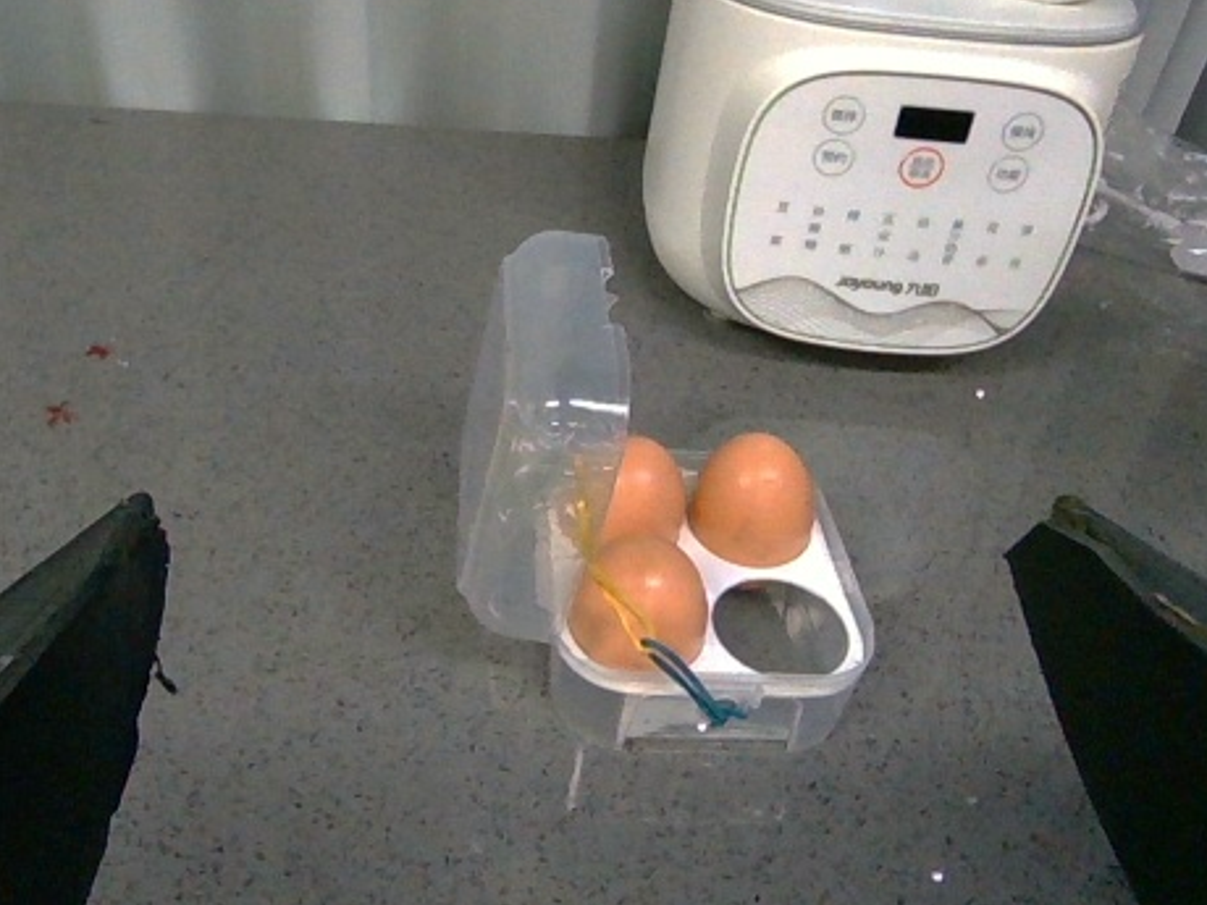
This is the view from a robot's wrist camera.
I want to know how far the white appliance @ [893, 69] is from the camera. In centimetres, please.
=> 41.6 cm
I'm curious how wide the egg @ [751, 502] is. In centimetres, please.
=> 3.8 cm
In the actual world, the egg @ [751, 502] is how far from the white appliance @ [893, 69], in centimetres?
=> 19.0 cm
